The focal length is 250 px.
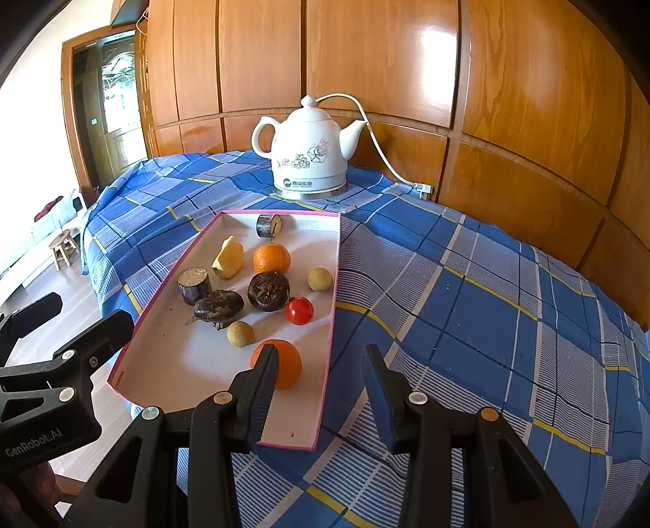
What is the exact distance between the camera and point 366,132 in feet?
1.602

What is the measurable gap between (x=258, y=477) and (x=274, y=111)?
785mm

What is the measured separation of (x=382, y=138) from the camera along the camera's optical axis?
47.7cm

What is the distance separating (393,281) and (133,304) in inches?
12.81

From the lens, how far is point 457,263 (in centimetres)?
32.0

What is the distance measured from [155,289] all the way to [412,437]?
1.051ft

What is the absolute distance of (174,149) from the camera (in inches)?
38.82

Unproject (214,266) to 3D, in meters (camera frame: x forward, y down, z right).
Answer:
(0.265, -0.020, -0.119)

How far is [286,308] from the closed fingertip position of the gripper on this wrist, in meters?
0.107

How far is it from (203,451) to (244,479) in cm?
13.5

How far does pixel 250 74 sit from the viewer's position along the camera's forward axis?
532mm

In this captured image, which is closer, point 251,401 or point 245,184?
point 251,401

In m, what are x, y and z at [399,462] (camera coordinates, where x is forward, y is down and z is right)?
(0.137, 0.127, 0.056)

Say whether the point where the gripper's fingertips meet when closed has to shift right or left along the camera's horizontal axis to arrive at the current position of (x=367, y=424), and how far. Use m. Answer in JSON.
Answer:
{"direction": "right", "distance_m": 0.033}

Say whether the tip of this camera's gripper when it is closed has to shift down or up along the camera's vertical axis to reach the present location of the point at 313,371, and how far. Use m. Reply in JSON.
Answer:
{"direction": "down", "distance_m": 0.036}

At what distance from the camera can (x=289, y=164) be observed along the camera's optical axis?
406 mm

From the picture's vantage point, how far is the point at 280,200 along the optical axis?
44.3 centimetres

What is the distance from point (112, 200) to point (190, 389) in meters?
0.763

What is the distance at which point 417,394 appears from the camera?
7.8 cm

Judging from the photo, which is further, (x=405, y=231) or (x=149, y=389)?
(x=405, y=231)

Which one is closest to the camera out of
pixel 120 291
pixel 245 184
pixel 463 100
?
pixel 120 291

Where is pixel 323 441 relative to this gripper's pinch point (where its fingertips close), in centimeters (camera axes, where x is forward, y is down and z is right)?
(2.9, 7.9, 0.1)

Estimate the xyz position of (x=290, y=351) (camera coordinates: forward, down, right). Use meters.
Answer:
(0.180, 0.050, -0.022)

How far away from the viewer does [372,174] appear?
53.8 cm

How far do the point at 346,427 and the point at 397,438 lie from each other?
0.374 feet

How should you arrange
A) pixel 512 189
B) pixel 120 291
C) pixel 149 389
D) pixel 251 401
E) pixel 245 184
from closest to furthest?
pixel 251 401
pixel 149 389
pixel 120 291
pixel 512 189
pixel 245 184

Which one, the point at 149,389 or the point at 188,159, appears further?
the point at 188,159
